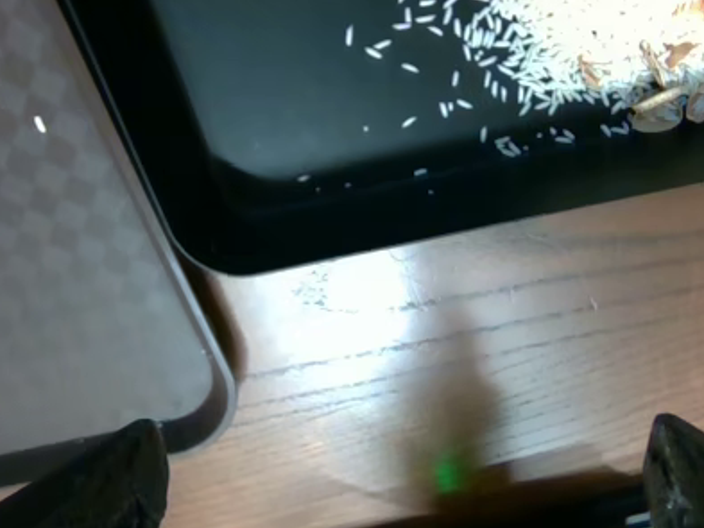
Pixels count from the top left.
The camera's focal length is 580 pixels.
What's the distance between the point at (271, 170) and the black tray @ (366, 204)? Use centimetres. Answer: 4.3 cm
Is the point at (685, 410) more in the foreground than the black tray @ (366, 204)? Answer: Nope
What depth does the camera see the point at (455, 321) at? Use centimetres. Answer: 28.3 cm
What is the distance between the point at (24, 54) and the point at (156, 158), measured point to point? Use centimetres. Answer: 6.8 cm
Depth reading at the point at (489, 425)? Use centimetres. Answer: 31.5 cm
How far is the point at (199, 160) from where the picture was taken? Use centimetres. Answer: 24.4 cm
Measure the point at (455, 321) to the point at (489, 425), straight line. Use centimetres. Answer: 7.2 cm
